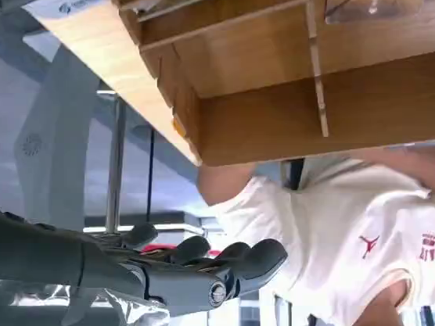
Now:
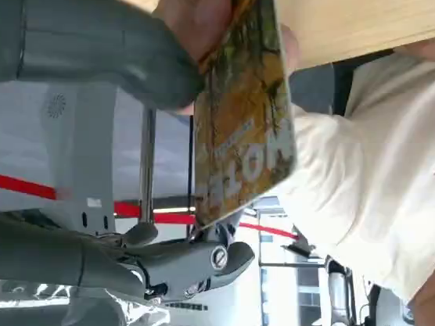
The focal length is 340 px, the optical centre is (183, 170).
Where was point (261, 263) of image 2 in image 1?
hidden
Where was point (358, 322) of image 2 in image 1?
out of view
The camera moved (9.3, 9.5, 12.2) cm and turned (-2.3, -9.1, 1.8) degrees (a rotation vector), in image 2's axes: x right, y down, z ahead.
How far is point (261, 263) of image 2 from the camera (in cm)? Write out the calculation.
Match in image 1: hidden, so can't triangulate
Depth by eye: about 620.6 cm
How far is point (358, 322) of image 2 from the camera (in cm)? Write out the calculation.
Match in image 1: out of view, so can't triangulate
Depth by eye: about 159.1 cm
